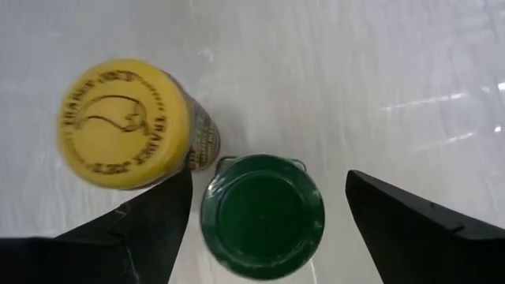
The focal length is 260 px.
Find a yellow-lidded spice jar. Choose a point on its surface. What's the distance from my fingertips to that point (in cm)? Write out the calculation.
Where the fingertips would meet: pixel (276, 184), depth ~ 10.9 cm
Yellow-lidded spice jar: pixel (126, 123), depth ~ 8.9 cm
Ahead = object depth - fingertip depth = 8.9 - 10.9 = -2.0 cm
Right of the fingertips ~ -5.4 cm
Down from the fingertips ~ -2.5 cm
Distance = sqrt(ahead**2 + right**2 + down**2) = sqrt((-2.0)**2 + (-5.4)**2 + (-2.5)**2) = 6.3 cm
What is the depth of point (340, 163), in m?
0.197
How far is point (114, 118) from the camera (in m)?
0.089
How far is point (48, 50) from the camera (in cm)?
20.2
